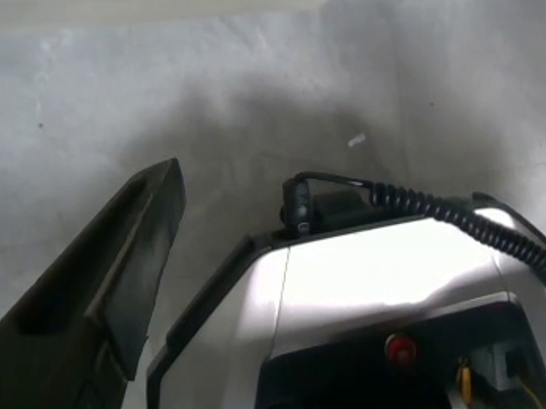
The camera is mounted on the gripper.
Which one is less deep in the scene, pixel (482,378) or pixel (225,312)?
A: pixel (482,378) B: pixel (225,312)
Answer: B: pixel (225,312)
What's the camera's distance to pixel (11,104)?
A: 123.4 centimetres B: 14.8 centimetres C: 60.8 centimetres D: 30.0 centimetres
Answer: C: 60.8 centimetres
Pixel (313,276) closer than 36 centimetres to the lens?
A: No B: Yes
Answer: A: No
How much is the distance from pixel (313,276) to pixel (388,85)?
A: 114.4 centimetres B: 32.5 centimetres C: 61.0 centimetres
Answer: B: 32.5 centimetres
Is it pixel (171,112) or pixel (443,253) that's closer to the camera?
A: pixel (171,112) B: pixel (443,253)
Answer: B: pixel (443,253)
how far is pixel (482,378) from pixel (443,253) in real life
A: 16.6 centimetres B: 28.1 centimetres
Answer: A: 16.6 centimetres
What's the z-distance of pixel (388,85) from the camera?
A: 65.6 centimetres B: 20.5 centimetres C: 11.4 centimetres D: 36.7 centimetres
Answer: A: 65.6 centimetres
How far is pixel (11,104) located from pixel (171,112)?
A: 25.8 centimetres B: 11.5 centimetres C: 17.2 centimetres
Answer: C: 17.2 centimetres
